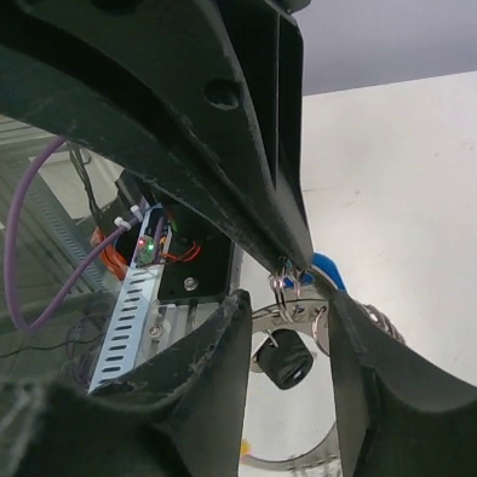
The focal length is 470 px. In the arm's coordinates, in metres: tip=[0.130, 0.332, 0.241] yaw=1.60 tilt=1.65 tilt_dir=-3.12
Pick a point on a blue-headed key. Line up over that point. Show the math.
Blue-headed key: at (327, 271)
Going straight down, the gripper lands at: (290, 299)
Gap right in the image ≈ 0.012 m
Gap up in the image ≈ 0.021 m
Image right, in the arm's axes = (cos(yaw), sin(yaw)) = (cos(1.60), sin(1.60)) = (-0.029, 1.000)
Image up, in the arm's axes = (-sin(yaw), cos(yaw)) = (-1.000, -0.029)
Move = gap right × image right + gap up × image up = 0.012 × (-0.029, 1.000) + 0.021 × (-1.000, -0.029) = (-0.021, 0.011) m
Target = tip + move = (0.130, 0.332) + (-0.021, 0.011) = (0.109, 0.343) m
Length of the move = √((-0.021)² + 0.011²) = 0.024 m
Lined up already (within 0.02 m)? 0.024 ≥ 0.02, so no
